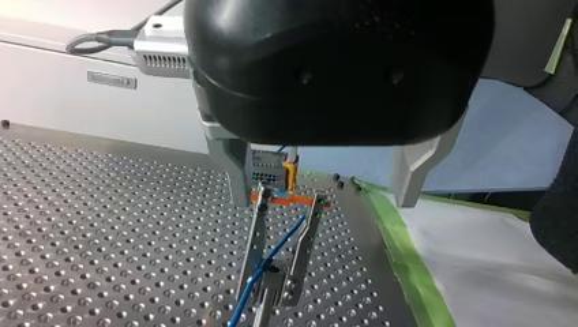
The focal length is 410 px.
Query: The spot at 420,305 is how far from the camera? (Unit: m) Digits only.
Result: 0.407
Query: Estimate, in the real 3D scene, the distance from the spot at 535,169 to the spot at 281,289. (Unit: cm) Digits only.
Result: 72.4
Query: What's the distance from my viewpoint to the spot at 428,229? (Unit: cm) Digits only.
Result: 57.8
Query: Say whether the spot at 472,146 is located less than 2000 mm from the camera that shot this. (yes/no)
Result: yes
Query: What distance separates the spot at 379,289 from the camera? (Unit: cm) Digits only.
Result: 41.7
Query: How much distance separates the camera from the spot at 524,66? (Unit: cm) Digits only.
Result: 106.6
